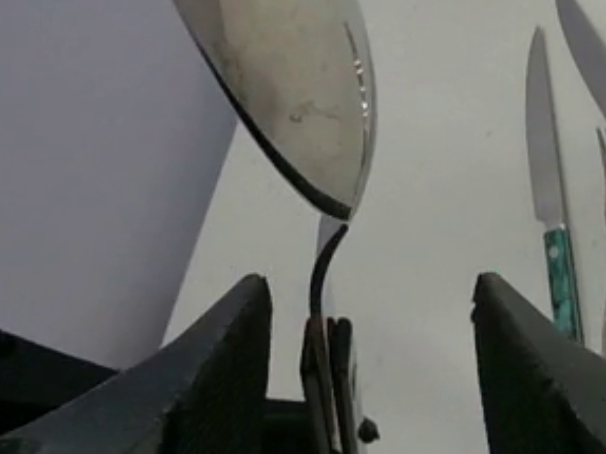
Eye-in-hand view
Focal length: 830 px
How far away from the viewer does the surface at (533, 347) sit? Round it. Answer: 11 cm
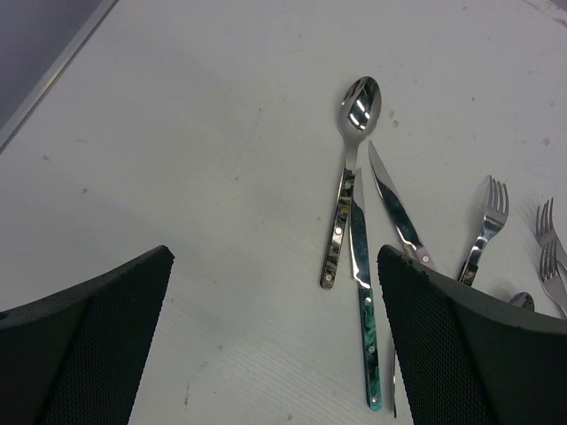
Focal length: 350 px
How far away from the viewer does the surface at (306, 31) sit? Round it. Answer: 36 cm
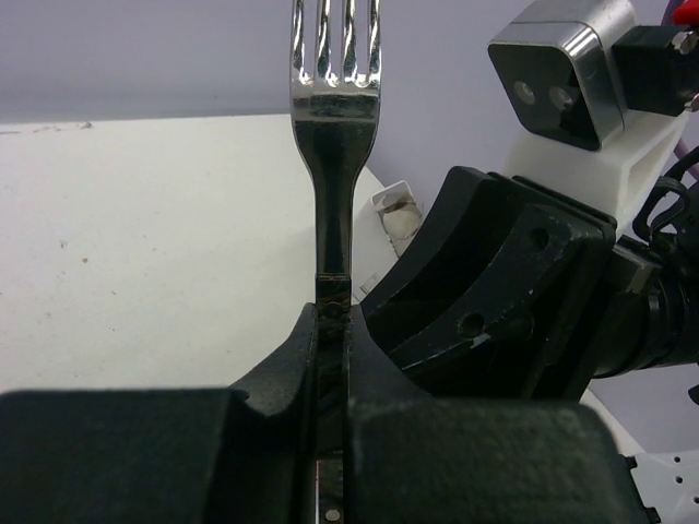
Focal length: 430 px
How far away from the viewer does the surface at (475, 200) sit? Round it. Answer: 16 cm
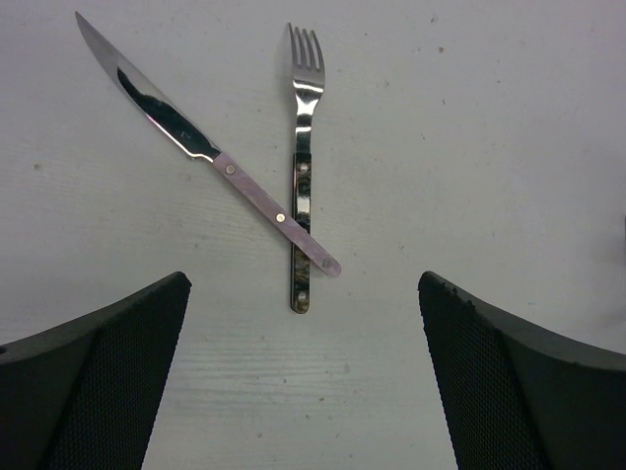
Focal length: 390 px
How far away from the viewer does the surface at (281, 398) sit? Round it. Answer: 27 cm
